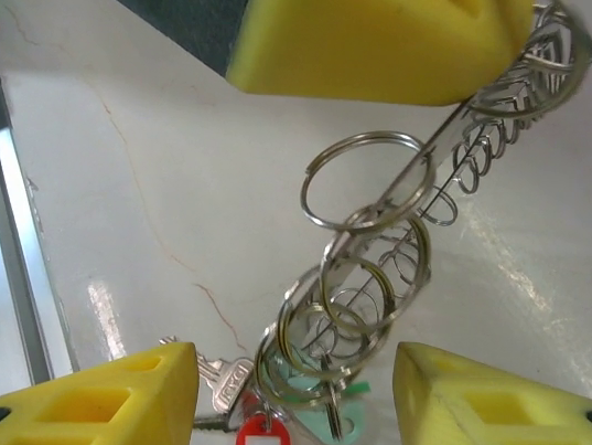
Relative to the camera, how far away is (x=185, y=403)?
0.09 metres

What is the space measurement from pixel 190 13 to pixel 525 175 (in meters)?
0.21

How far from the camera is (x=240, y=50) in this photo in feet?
0.20

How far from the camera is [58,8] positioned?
28.0cm

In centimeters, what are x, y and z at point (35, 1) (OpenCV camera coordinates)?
(-17.6, -14.9, 28.4)

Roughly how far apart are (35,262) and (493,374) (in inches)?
8.42

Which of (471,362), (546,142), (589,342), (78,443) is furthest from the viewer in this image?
(546,142)

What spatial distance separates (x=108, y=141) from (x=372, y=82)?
212mm

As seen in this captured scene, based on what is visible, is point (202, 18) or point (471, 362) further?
point (471, 362)

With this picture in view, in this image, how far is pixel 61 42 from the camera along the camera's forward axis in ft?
0.88

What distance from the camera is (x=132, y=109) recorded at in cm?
24.7

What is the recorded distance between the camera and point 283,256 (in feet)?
0.69

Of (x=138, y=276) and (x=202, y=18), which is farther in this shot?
(x=138, y=276)

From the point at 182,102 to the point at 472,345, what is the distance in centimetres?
19.7

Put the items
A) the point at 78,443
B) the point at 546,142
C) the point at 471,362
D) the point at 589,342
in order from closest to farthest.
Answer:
1. the point at 78,443
2. the point at 471,362
3. the point at 589,342
4. the point at 546,142

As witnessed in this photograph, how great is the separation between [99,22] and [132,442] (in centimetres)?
28.7

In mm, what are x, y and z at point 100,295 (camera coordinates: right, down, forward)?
(-93, 35, 205)

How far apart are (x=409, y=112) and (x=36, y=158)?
20.9 cm

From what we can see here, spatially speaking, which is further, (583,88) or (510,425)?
(583,88)

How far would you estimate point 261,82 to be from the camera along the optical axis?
0.06 meters

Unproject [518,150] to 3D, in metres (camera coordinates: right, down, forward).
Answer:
(0.119, -0.038, 0.231)

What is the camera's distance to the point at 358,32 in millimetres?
52

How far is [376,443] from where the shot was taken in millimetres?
179
